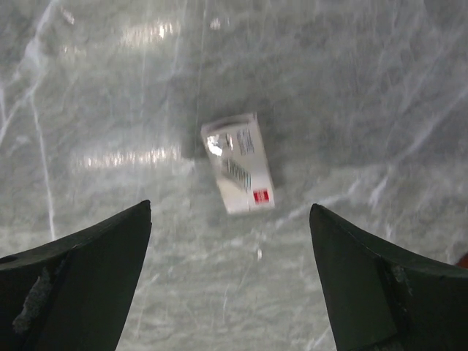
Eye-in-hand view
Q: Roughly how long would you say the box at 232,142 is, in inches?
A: ~2.3 in.
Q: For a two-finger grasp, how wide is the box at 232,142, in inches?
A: ~1.2 in.
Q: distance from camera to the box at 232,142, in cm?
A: ~15.6 cm.
